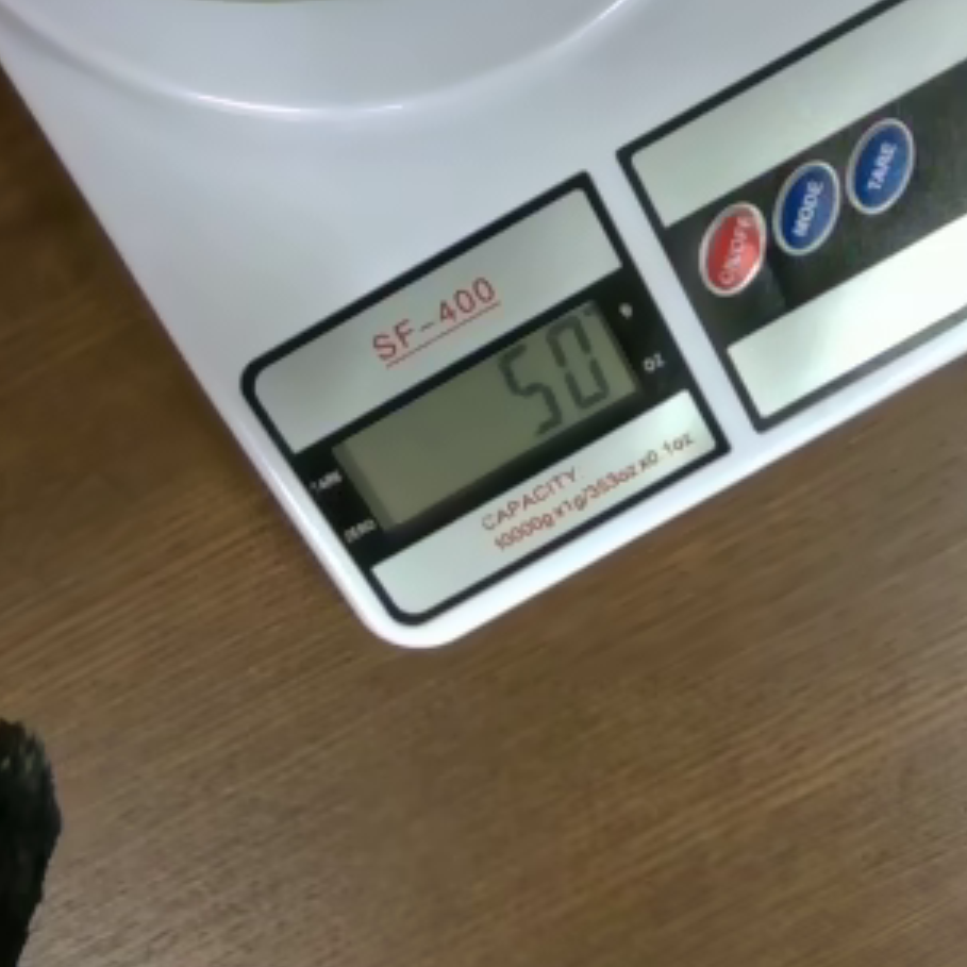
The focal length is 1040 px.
The display near <550, 381> is approximately 1.7 cm in width.
The actual length of the display near <550, 381> is close to 5.2 cm.
